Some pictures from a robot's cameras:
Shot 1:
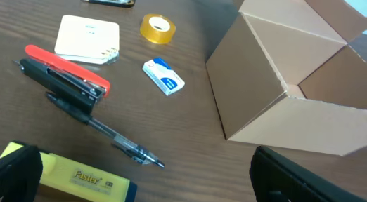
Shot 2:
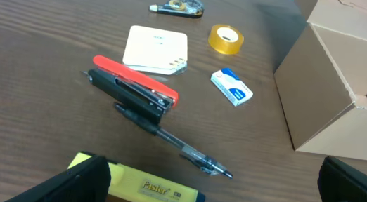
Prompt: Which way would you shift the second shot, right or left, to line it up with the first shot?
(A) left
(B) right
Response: A

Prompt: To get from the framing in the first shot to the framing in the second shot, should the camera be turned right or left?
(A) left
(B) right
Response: A

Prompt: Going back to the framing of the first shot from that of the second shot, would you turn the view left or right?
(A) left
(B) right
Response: B

